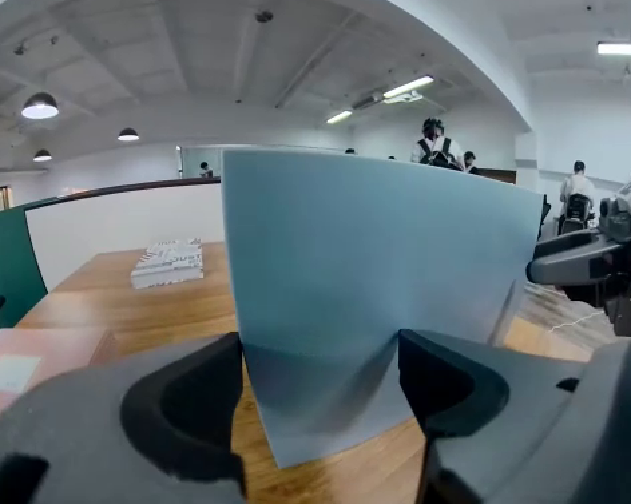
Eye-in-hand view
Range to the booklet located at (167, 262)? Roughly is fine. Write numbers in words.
seventeen inches

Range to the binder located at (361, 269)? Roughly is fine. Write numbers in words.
three inches

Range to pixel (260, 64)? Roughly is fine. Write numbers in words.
one hundred twenty inches

